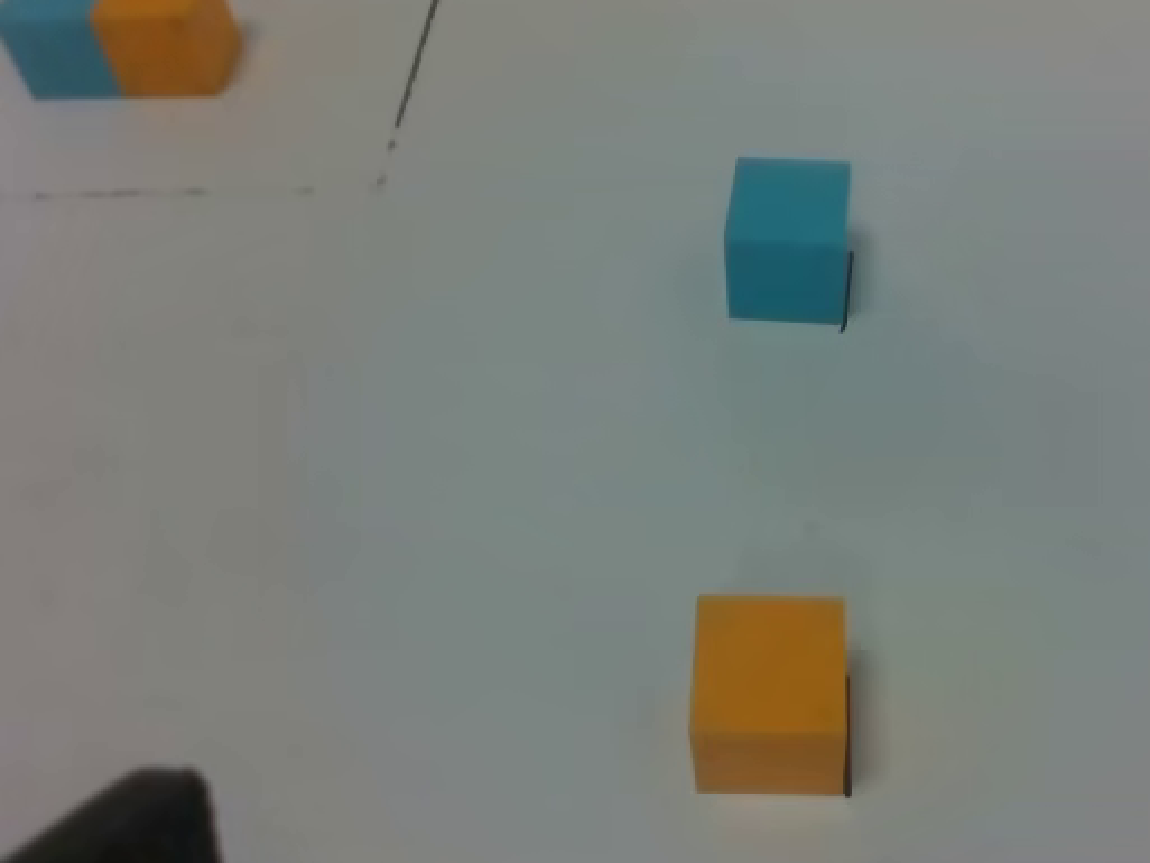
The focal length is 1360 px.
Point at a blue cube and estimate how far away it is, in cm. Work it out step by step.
Location: (785, 236)
Edges: (786, 160), (786, 321)
Size in the image = 321 - 160 = 161 px
Physical size ≈ 5.7 cm
Depth = focal length * physical size / size in the image = 1360 * 5.7 / 161 = 48.1 cm
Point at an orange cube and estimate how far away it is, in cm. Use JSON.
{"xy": [772, 691], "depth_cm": 35.9}
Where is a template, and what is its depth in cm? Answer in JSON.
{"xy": [126, 21], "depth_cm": 55.0}
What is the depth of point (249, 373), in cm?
48.2
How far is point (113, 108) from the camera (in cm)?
57.6
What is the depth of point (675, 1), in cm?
61.9
